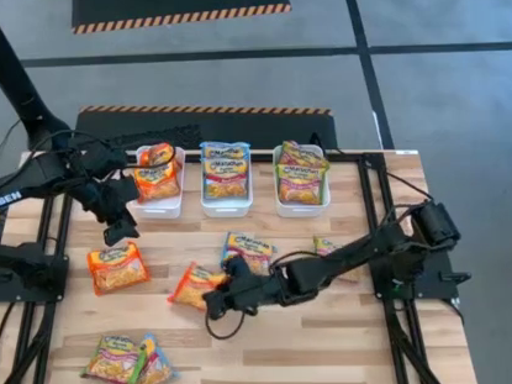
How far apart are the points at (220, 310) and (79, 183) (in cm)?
36.4
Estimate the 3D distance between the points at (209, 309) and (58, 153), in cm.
41.3
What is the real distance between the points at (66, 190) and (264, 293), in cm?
40.9
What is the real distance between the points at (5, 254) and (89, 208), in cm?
21.4
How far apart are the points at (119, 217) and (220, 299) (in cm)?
26.2
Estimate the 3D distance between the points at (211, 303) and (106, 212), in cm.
28.5
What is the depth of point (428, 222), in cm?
67.3
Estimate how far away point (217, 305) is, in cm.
77.7
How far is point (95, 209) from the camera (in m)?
0.806
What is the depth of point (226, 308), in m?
0.800
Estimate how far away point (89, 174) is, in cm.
73.8
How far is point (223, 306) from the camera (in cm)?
79.3
